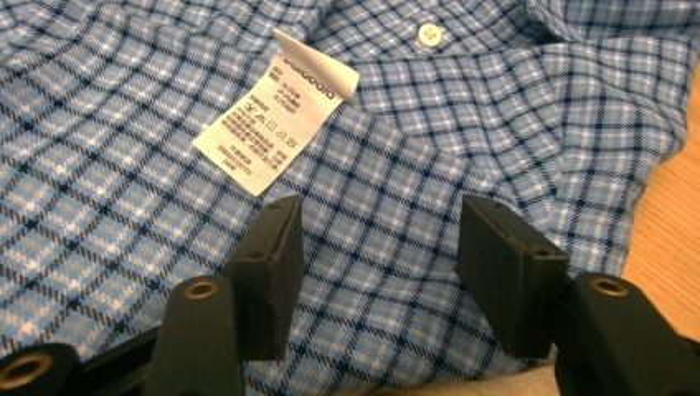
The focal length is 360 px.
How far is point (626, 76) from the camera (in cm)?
14.2
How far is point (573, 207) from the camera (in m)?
0.13
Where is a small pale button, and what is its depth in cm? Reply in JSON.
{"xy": [428, 33], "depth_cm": 15.3}
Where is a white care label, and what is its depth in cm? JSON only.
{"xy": [274, 124], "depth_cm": 12.4}
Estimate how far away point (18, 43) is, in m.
0.13
